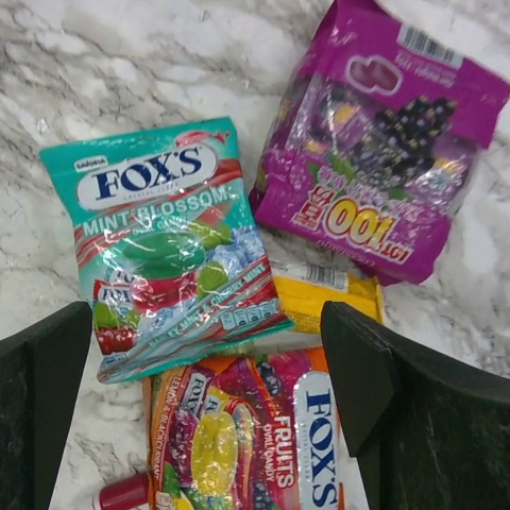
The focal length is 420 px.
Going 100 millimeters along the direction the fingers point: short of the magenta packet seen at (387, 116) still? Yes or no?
Yes.
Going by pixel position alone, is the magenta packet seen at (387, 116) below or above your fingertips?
Above.
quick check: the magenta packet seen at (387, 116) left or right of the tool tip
Right.
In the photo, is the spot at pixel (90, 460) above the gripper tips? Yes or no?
No.
